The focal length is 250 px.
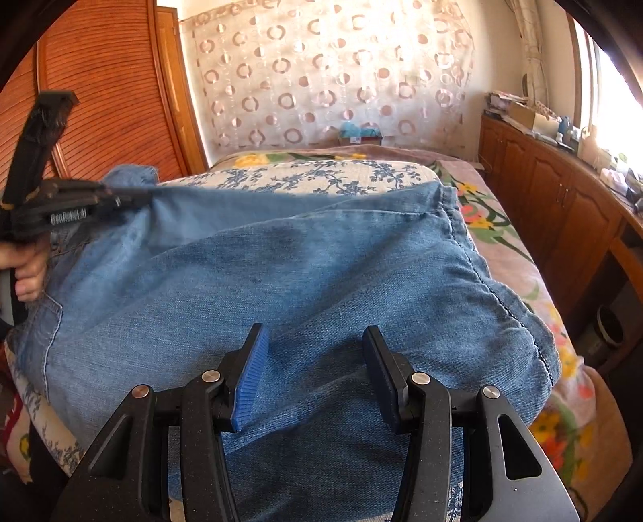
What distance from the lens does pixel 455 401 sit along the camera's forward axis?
6.6 cm

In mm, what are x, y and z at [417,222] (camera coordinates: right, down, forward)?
(77, -33, 172)

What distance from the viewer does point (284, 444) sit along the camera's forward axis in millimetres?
87

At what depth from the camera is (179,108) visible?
1583 mm

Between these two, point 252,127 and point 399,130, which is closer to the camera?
point 399,130

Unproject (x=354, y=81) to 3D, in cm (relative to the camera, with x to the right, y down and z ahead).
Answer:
(30.3, -139.8, 147.4)

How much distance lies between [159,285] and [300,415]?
0.129 m

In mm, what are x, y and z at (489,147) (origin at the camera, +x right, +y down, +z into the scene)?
(1338, -910, 1381)

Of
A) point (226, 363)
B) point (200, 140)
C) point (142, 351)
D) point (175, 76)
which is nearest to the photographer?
point (226, 363)

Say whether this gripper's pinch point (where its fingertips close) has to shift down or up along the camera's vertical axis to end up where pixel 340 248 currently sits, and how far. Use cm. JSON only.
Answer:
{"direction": "up", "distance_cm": 4.9}

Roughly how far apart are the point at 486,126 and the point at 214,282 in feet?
6.959

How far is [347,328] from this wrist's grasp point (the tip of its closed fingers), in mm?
17

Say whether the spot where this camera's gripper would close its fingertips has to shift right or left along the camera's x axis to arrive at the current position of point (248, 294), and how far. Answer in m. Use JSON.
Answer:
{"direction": "left", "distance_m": 0.042}

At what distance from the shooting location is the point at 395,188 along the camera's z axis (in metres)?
0.277

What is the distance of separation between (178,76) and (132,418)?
96.31 inches

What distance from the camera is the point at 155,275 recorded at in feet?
0.516

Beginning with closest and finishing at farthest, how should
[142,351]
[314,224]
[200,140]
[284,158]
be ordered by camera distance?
[142,351] < [314,224] < [284,158] < [200,140]

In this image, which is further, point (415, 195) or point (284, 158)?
point (284, 158)

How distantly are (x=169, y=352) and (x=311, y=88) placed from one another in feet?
6.654

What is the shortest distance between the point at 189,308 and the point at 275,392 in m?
0.076

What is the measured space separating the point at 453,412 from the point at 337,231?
137 mm

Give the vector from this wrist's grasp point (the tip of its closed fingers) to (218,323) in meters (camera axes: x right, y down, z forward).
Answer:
(-0.058, -0.003, 0.006)

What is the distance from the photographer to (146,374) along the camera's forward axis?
0.346 ft

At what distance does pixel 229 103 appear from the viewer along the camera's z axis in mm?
1707

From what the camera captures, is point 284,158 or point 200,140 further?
point 200,140

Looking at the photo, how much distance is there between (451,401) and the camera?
0.220 feet

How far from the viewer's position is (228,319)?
0.138 meters
